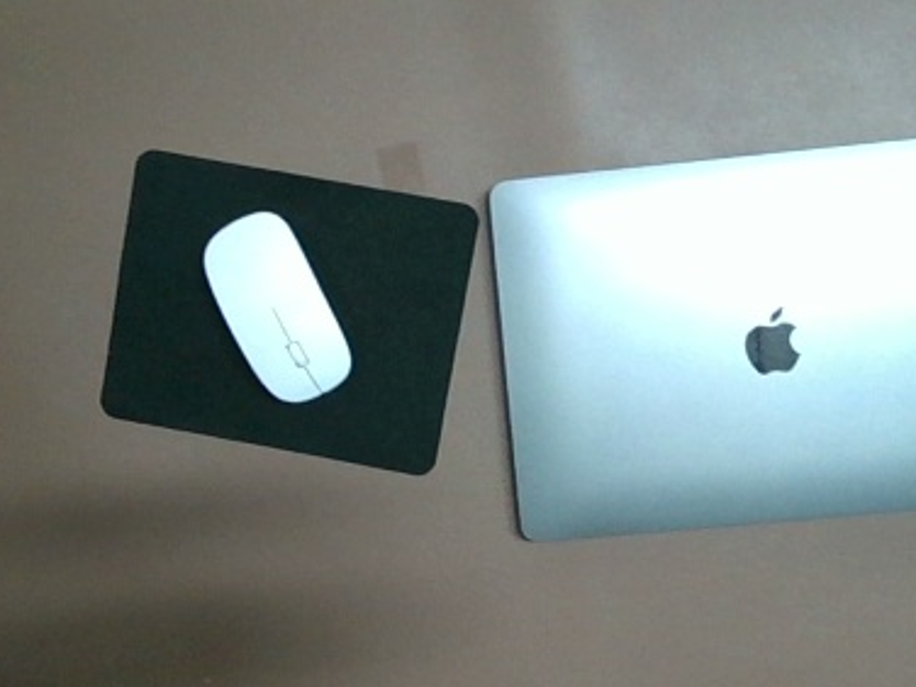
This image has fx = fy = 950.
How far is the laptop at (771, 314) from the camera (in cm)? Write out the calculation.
Real size ≈ 20.8 cm
Opposite edges: (757, 157), (790, 518)
Apparent size = √((790 − 757)² + (518 − 157)²) = 363 px
Depth = focal length × real size / apparent size = 950 × 20.8 / 363 = 54.4 cm
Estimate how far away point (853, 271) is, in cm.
53.4
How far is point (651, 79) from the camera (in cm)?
53.7
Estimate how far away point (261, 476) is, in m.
0.569
